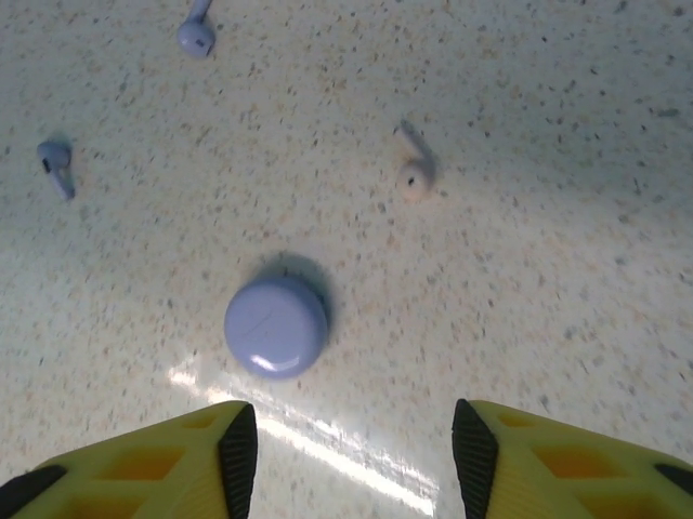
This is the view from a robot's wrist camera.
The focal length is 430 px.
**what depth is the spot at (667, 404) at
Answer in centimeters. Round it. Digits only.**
17

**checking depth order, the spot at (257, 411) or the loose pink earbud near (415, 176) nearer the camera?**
loose pink earbud near (415, 176)

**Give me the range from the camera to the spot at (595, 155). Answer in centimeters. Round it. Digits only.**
17

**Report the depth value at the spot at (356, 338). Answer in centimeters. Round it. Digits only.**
20

